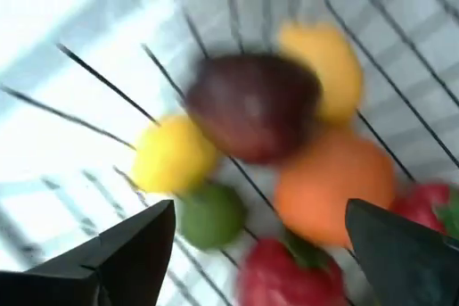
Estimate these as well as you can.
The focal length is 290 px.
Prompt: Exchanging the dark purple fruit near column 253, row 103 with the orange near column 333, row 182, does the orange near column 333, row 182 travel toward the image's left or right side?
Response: left

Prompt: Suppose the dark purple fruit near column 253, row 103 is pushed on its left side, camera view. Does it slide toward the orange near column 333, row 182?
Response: yes

